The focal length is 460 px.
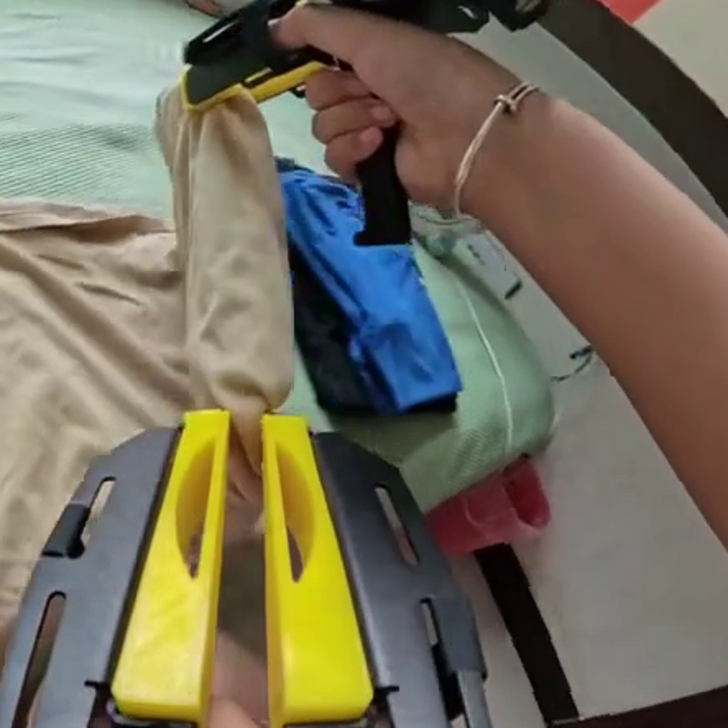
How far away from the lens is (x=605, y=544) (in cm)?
118.3

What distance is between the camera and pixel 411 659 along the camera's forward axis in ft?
0.215

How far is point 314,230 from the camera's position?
0.502 metres

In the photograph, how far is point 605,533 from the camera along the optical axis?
1183mm

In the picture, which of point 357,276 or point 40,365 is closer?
point 40,365

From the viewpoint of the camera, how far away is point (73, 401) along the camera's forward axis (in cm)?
28.2

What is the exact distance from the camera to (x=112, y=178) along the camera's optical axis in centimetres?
45.6

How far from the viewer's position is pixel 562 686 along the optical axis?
1.259 meters

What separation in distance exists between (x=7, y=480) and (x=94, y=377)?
10.7cm

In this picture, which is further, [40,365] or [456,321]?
[456,321]

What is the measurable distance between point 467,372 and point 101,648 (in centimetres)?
74.8

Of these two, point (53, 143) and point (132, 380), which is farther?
point (53, 143)

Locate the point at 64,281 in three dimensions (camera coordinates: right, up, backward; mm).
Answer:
(-242, 77, -328)

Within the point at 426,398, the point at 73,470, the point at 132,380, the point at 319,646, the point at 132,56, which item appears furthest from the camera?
the point at 132,56

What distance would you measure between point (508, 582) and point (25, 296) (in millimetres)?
1493

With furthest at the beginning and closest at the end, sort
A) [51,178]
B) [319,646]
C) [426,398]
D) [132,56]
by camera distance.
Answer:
[132,56], [426,398], [51,178], [319,646]

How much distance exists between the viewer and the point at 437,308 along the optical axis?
2.710ft

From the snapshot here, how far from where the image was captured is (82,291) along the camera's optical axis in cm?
33.6

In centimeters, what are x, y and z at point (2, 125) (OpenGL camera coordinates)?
(-37.8, 29.1, -38.0)

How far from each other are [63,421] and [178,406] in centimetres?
9.1

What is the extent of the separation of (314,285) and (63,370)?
0.281 meters

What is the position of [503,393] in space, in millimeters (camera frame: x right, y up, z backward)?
(258, -48, -847)
